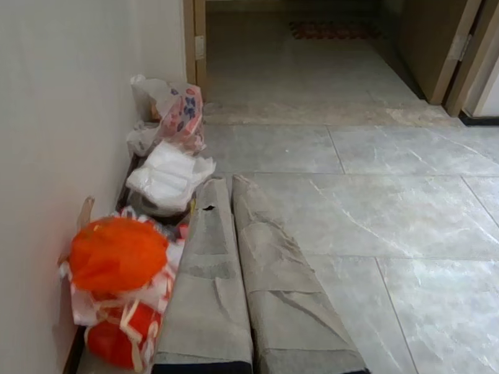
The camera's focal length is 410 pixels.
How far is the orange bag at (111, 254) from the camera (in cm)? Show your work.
Real size ≈ 19.1 cm
Edge pixels: (68, 257), (166, 252)
Size in pixels = sqrt((166 - 68)^2 + (257 - 252)^2) = 98 px
Distance = focal length * real size / size in pixels = 410 * 19.1 / 98 = 79.9 cm
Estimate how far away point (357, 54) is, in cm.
237.6
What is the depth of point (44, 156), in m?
0.744
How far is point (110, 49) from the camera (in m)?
1.147
